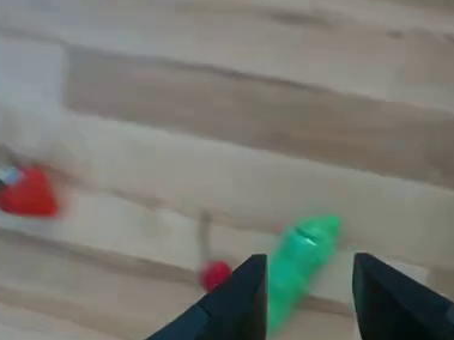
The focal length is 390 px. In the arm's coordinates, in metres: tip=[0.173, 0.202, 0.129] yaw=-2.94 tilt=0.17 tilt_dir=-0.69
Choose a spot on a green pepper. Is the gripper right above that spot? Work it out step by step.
Green pepper: at (297, 268)
Spot straight below the gripper: (316, 182)
Gap right in the picture ≈ -0.011 m
Gap up in the picture ≈ -0.049 m
Picture right, in the arm's axes = (cos(yaw), sin(yaw)) = (cos(-2.94), sin(-2.94)) = (-0.980, -0.200)
Picture up, in the arm's axes = (-sin(yaw), cos(yaw)) = (0.200, -0.980)
Move = gap right × picture right + gap up × picture up = -0.011 × (-0.980, -0.200) + (-0.049) × (0.200, -0.980) = (0.001, 0.050) m
New position = tip + move = (0.173, 0.202) + (0.001, 0.050) = (0.174, 0.252) m
Length of the move = √(0.001² + 0.050²) = 0.050 m
Lined up (within 0.02 m)? 0.050 ≥ 0.02, so no
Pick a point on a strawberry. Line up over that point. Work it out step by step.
Strawberry: at (23, 190)
Spot straight below the gripper: (316, 182)
Gap right in the picture ≈ -0.180 m
Gap up in the picture ≈ -0.003 m
Picture right, in the arm's axes = (cos(yaw), sin(yaw)) = (cos(-2.94), sin(-2.94)) = (-0.980, -0.200)
Picture up, in the arm's axes = (-sin(yaw), cos(yaw)) = (0.200, -0.980)
Move = gap right × picture right + gap up × picture up = -0.180 × (-0.980, -0.200) + (-0.003) × (0.200, -0.980) = (0.176, 0.039) m
New position = tip + move = (0.173, 0.202) + (0.176, 0.039) = (0.349, 0.241) m
Length of the move = √(0.176² + 0.039²) = 0.180 m
Lined up to begin with (within 0.02 m)? 0.180 ≥ 0.02, so no
